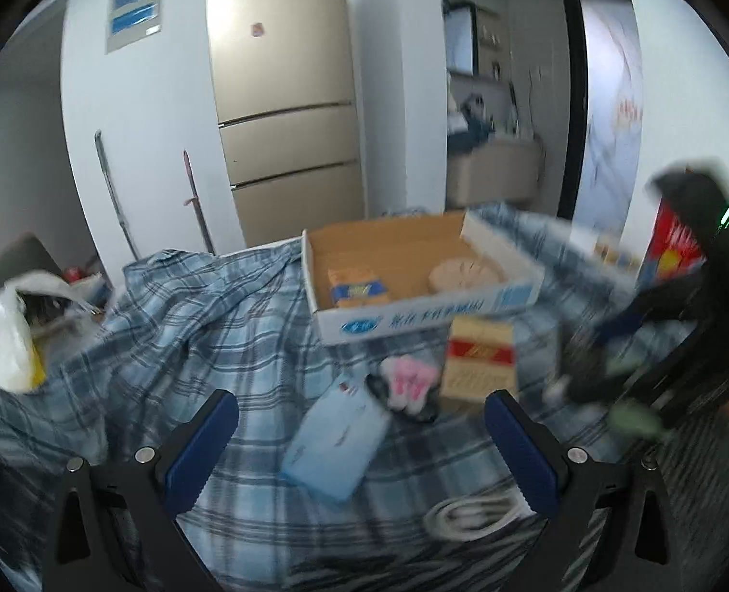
Next: the spot at pixel x=159, y=155 or the spot at pixel x=258, y=435, which is closer to the camera?
Answer: the spot at pixel x=258, y=435
How far is the spot at pixel x=122, y=251 away from the spot at pixel x=159, y=155?
Answer: 59 centimetres
Which is the closer of the two, the spot at pixel x=122, y=251 or the spot at pixel x=354, y=269?
Answer: the spot at pixel x=354, y=269
Compute the norm of the vector from the spot at pixel x=258, y=435 to the spot at pixel x=493, y=219.
Answer: 42 centimetres
Work out how far the spot at pixel x=231, y=406 is from the camera's viewpoint.
Answer: 10 centimetres
Tell me the distance between the spot at pixel x=250, y=512 and the spot at pixel x=231, y=406.
Answer: 11 centimetres
